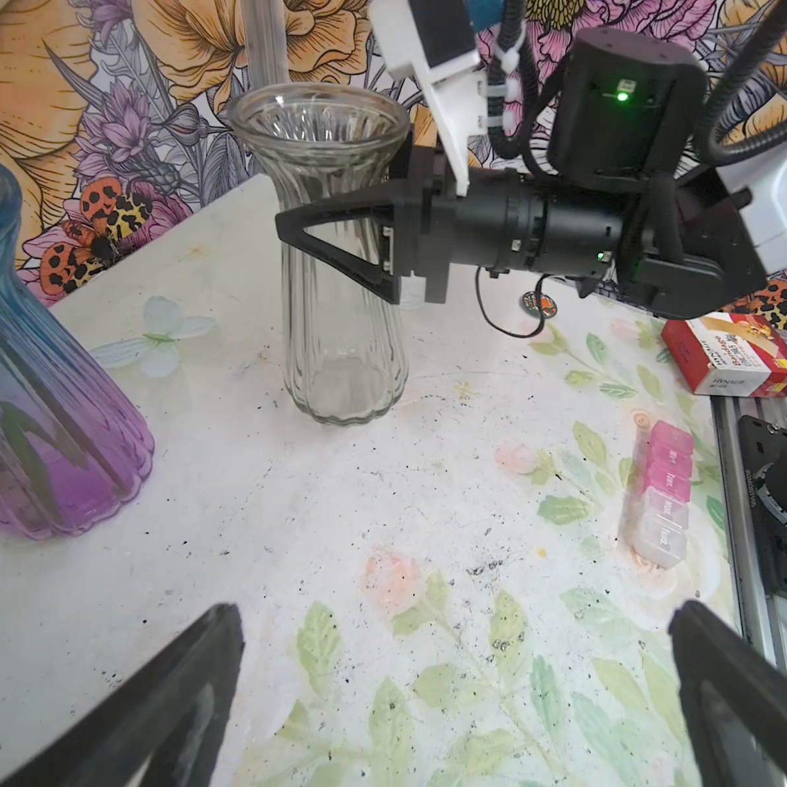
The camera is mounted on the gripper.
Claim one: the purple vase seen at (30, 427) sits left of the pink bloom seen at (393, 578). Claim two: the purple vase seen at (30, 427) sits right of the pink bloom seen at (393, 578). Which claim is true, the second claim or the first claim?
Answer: The first claim.
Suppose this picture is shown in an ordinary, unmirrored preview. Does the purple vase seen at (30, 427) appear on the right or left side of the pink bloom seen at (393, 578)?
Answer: Left.
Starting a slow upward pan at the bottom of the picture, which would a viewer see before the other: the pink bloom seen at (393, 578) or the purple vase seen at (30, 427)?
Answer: The pink bloom.
